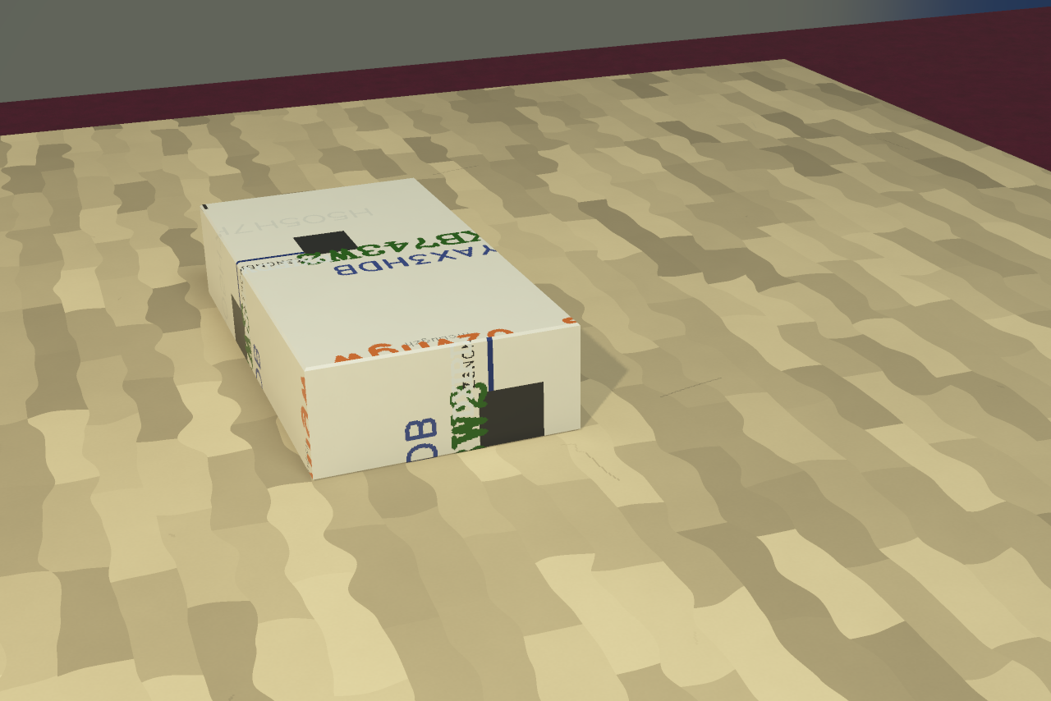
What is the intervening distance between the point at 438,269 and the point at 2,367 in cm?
16.2

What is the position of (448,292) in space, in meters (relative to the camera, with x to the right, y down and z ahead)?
(-0.025, -0.019, 0.492)

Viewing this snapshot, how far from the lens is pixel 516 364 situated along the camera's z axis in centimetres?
46.3

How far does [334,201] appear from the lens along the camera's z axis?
1.915 feet

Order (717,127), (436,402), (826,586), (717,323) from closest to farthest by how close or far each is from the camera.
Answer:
(826,586) → (436,402) → (717,323) → (717,127)

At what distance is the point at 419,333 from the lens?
46.1cm

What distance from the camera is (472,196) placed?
0.71m

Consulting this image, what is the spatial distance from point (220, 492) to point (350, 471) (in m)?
0.04

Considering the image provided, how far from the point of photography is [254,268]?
1.692 ft

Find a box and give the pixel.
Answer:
(387, 327)

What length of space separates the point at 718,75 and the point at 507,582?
0.59 meters

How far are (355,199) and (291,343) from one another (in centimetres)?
14.2

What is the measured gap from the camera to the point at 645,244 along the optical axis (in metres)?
0.65

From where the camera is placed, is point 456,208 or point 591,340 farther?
point 456,208

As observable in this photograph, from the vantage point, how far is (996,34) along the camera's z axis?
5529mm

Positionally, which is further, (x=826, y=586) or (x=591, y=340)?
(x=591, y=340)

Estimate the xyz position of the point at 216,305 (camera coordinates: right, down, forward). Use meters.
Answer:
(-0.121, -0.017, 0.586)

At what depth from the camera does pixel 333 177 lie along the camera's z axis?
74.2 centimetres
